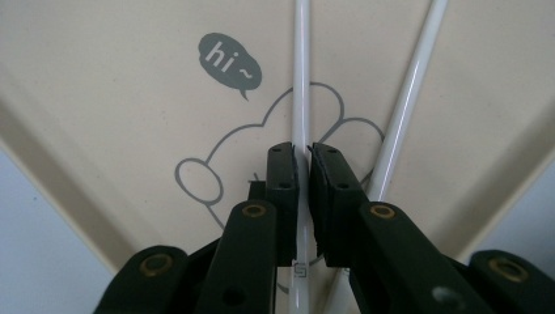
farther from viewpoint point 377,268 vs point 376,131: point 376,131
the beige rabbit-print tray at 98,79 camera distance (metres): 0.121
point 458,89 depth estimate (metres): 0.115
